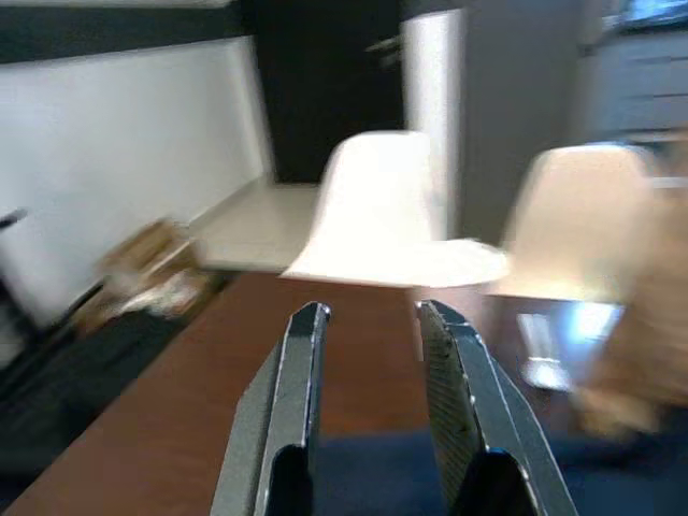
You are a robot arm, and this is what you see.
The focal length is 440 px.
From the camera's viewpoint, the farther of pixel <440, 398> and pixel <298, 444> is pixel <440, 398>.
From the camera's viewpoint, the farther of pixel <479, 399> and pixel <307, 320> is pixel <307, 320>.
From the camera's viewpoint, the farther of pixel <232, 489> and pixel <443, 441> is pixel <443, 441>.
